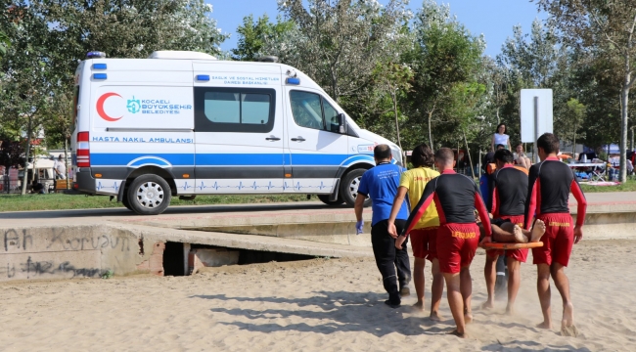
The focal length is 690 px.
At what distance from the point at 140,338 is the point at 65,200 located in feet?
45.9

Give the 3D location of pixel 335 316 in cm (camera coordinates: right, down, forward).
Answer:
(19, 154, 752)

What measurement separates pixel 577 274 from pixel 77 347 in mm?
6954

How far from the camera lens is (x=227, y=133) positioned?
1240 centimetres

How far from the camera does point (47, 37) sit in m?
22.3

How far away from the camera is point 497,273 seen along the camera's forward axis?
27.6ft

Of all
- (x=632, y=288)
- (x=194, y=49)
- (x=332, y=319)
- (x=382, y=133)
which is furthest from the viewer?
(x=382, y=133)

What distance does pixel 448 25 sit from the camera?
30.9 metres

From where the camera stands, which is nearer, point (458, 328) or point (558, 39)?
point (458, 328)

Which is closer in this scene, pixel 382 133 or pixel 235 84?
pixel 235 84

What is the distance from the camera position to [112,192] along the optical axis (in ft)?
39.2

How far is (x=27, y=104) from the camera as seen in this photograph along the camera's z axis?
2650cm

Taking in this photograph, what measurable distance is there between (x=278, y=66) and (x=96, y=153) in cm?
363

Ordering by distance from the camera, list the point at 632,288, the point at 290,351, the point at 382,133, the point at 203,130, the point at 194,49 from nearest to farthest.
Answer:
the point at 290,351 → the point at 632,288 → the point at 203,130 → the point at 194,49 → the point at 382,133

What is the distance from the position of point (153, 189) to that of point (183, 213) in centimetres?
99

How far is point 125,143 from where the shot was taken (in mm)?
12000

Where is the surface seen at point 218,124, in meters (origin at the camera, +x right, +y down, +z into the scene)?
(-1.79, -0.93, 12.38)

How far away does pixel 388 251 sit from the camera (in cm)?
759

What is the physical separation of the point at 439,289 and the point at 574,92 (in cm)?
4681

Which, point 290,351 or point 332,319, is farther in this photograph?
point 332,319

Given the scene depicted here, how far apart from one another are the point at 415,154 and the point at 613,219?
777 centimetres

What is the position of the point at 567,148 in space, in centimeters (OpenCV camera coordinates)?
(2521, -281, 6925)

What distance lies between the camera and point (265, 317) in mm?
7543
